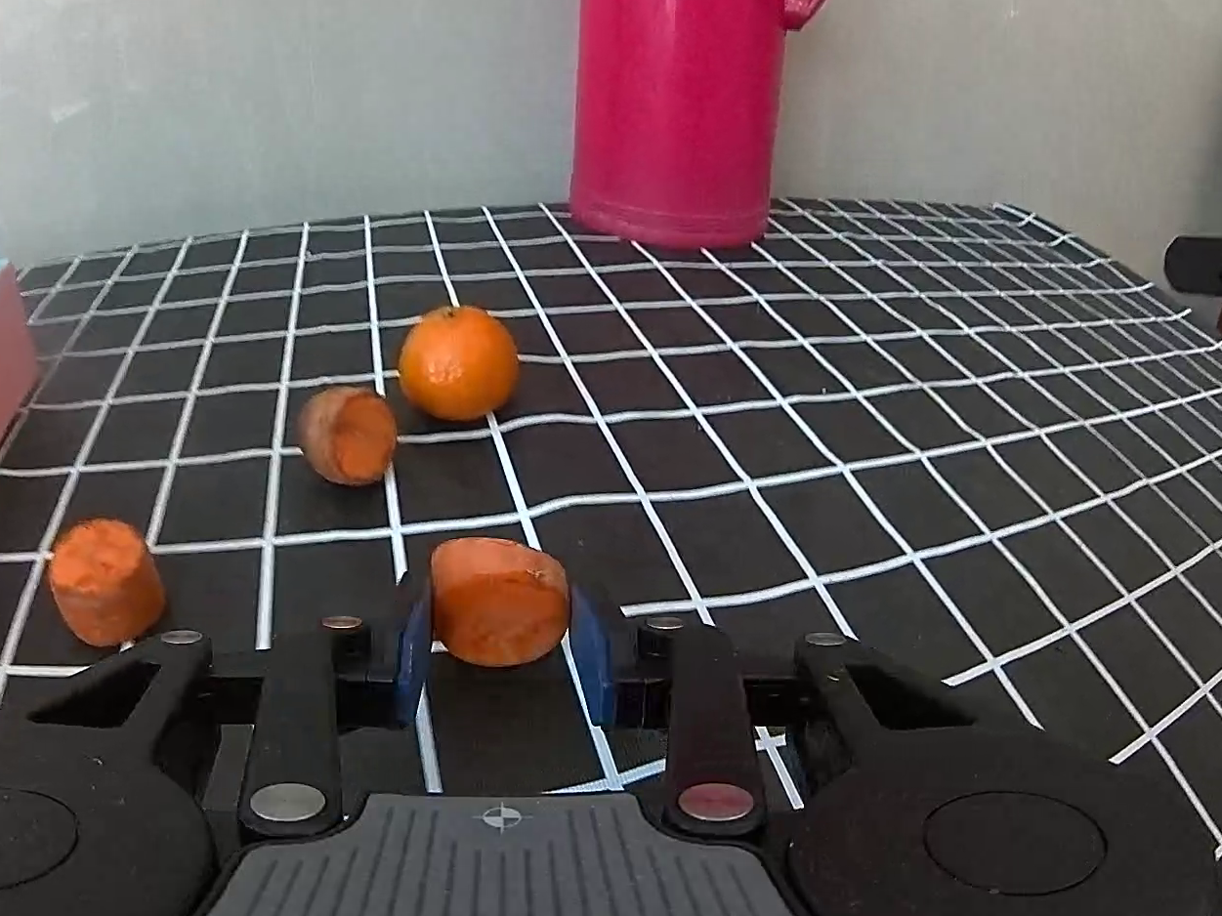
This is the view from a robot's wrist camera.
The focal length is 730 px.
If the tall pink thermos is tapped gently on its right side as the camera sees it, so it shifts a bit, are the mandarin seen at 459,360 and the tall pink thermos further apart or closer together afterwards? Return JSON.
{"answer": "closer together"}

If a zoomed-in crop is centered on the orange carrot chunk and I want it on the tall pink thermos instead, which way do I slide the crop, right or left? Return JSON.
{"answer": "right"}

